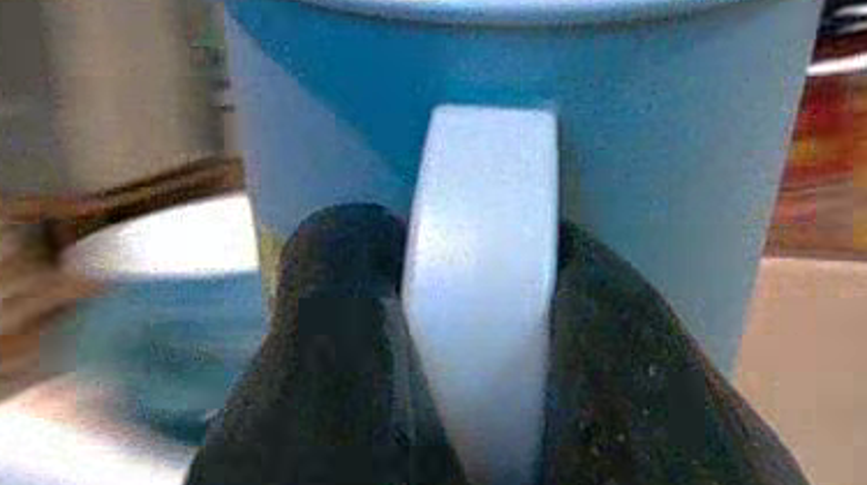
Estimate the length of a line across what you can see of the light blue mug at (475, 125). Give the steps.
True size ≈ 7.0 cm
Edges: (229, 50), (768, 215)
Size in the image = √((768 - 229)² + (215 - 50)²) = 564 px
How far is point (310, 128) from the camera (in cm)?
10.5
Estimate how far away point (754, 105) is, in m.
0.102
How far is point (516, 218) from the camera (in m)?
0.077
